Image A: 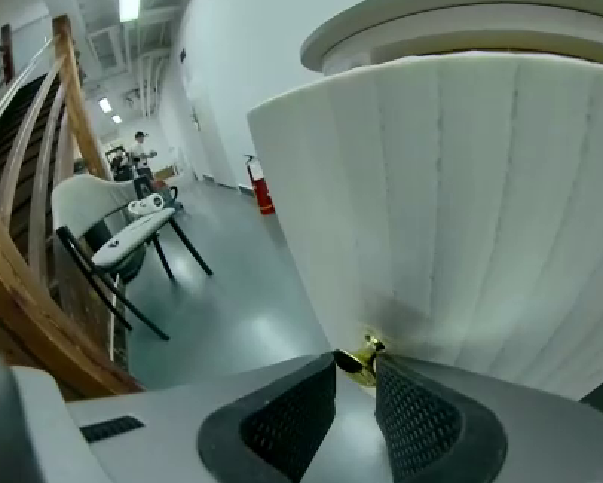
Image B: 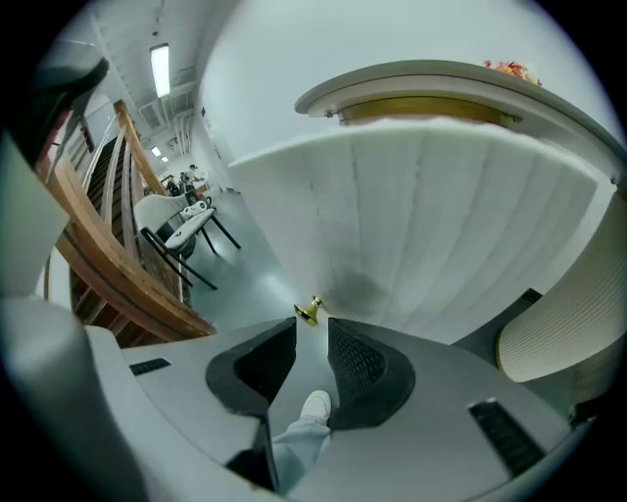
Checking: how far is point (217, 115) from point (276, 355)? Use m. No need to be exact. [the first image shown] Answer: 2.2 metres
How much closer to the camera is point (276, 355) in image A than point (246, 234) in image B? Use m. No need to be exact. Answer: 0.7 metres
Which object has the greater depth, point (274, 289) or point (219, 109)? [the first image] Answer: Point (219, 109)
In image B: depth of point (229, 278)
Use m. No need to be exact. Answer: 1.0 metres
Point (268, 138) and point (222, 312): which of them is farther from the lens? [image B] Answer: Point (268, 138)
